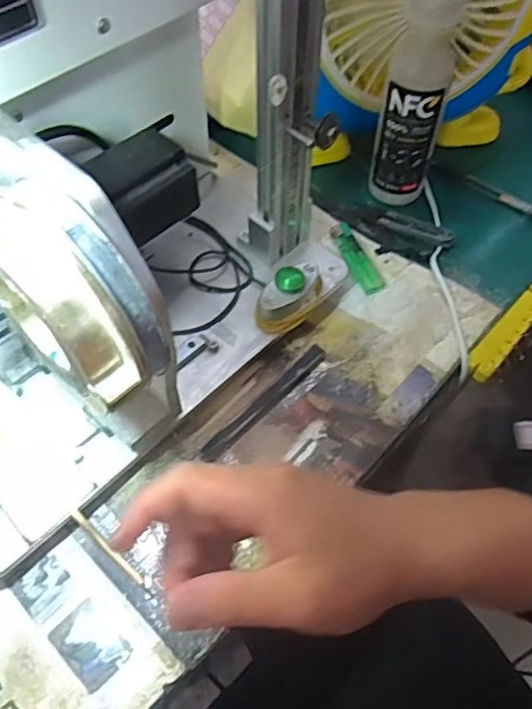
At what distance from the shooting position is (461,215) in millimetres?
529

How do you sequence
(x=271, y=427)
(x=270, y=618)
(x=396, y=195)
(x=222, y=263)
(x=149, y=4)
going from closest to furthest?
1. (x=270, y=618)
2. (x=149, y=4)
3. (x=271, y=427)
4. (x=222, y=263)
5. (x=396, y=195)

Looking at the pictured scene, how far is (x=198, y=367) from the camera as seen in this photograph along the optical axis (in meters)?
0.431

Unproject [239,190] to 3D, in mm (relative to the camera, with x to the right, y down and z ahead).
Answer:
(-24, -150, 534)

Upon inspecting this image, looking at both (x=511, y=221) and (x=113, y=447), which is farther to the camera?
(x=511, y=221)

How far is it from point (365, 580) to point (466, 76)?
473 millimetres

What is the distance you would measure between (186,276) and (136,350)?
0.690 ft

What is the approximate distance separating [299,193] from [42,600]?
1.089ft

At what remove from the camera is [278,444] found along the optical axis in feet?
1.375

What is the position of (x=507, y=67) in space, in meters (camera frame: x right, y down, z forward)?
(0.222, -0.264, 0.536)

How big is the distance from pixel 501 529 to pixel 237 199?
357 mm

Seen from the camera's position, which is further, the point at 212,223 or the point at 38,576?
the point at 212,223

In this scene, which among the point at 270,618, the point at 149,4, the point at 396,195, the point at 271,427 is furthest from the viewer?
the point at 396,195

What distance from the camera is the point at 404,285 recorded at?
48.9 centimetres

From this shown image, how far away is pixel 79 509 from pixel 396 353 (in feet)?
0.828

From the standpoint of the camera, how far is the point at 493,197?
21.25 inches

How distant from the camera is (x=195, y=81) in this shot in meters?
0.470

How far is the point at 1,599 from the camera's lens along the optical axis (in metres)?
0.362

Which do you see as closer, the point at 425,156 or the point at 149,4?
the point at 149,4

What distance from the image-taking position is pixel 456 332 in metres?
0.455

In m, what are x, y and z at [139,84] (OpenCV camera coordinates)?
(-0.093, -0.198, 0.431)

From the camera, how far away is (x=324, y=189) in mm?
567

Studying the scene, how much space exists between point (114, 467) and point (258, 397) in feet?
0.368
